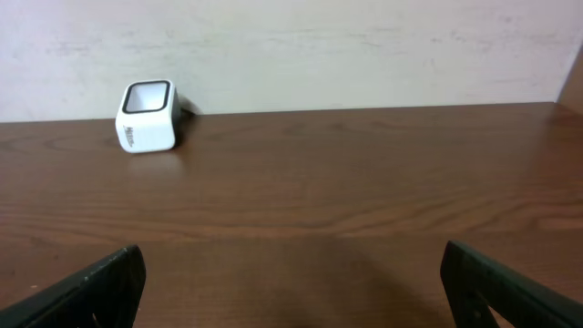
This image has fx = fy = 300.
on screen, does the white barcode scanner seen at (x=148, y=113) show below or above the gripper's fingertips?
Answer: Above.
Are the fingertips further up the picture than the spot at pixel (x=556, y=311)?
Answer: Yes.
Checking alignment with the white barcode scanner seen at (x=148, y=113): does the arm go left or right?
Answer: left
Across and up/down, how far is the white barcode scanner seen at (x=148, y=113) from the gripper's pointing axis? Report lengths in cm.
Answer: 22.6 cm to the left and 5.2 cm down.
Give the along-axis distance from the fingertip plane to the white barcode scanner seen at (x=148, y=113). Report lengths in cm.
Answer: Roughly 38.6 cm.
